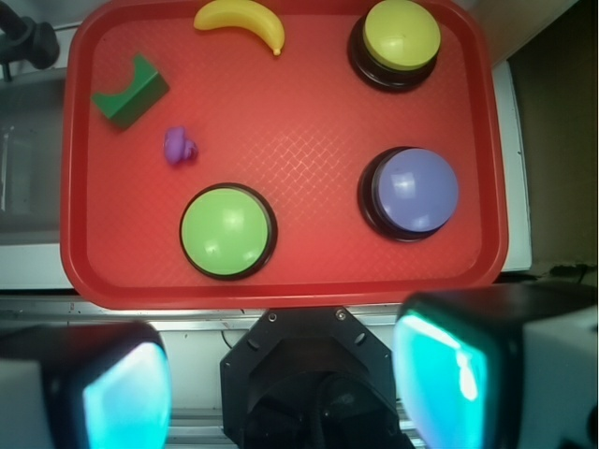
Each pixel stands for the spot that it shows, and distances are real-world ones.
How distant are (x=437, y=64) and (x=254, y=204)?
235mm

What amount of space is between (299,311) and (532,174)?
0.272m

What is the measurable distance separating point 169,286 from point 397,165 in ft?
0.739

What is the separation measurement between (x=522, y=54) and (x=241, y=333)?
0.401m

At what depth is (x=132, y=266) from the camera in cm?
27.7

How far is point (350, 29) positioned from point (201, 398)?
382mm

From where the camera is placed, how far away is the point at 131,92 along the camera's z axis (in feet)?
0.876

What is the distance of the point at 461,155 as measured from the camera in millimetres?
293

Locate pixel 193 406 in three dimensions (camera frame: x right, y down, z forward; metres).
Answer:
(-0.084, 0.163, 0.275)

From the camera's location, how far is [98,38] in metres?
0.286

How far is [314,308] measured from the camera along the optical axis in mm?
272

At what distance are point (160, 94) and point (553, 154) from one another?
0.376m

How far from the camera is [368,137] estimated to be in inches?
11.43

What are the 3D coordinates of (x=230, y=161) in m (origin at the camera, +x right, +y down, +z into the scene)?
(-0.050, -0.062, 0.285)

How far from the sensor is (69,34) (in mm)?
292

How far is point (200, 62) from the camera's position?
28.9 cm

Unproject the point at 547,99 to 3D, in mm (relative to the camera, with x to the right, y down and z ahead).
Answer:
(254, -125, 271)

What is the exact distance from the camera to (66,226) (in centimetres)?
26.3
